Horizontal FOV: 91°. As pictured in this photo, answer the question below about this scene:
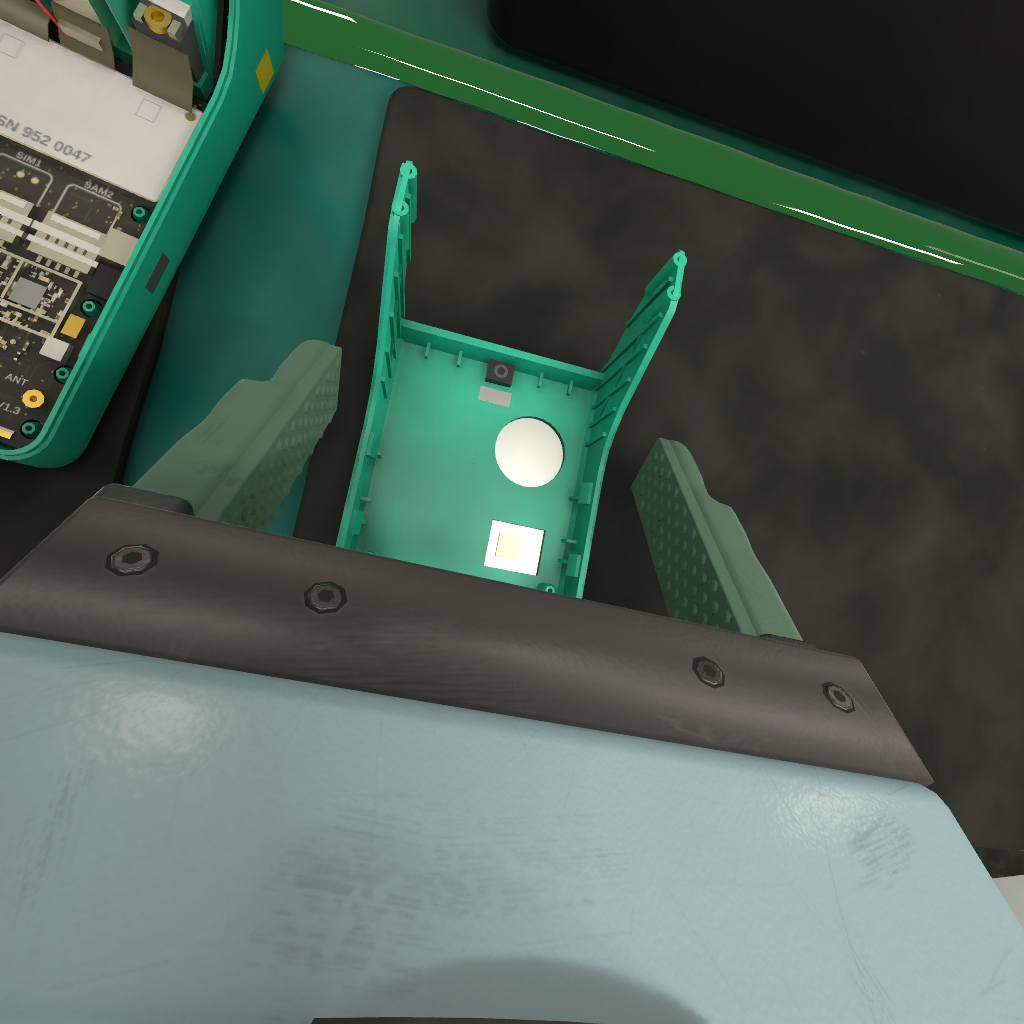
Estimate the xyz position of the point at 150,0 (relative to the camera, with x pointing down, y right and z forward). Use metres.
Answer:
(-0.139, -0.098, 0.136)

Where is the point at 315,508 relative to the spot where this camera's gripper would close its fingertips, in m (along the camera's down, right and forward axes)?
(0.026, -0.060, 0.013)

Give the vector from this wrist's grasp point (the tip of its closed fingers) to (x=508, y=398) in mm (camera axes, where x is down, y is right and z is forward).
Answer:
(-13, 2, 24)

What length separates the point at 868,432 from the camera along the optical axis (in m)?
0.209

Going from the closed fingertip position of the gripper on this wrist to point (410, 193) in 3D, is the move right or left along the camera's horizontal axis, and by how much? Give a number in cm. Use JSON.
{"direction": "left", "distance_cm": 2.2}

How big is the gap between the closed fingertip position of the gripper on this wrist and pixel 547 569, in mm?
54

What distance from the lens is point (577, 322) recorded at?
0.187 m

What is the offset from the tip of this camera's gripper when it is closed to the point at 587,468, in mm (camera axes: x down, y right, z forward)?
(12, 30, 23)

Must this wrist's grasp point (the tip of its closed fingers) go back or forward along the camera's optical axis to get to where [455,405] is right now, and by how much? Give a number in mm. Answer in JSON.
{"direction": "forward", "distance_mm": 20}

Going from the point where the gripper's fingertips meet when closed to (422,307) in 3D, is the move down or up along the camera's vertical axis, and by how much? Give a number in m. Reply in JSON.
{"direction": "up", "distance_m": 0.045}

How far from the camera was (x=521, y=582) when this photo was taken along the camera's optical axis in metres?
0.170

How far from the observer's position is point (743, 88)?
19.1cm

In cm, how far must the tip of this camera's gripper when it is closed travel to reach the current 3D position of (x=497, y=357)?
3.4

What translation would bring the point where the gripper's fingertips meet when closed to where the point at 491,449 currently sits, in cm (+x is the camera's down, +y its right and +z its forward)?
(0.5, -0.4, 2.2)

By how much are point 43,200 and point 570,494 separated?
179mm

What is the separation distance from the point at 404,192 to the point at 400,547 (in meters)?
0.099

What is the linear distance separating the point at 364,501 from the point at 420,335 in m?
0.058

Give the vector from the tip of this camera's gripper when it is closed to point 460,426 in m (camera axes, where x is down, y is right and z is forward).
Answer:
(-0.002, -0.014, 0.020)

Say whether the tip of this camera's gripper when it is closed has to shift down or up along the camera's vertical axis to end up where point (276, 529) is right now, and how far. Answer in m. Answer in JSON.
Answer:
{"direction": "down", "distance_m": 0.033}

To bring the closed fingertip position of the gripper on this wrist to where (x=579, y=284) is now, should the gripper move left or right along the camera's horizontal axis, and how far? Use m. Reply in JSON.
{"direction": "right", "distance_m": 0.029}
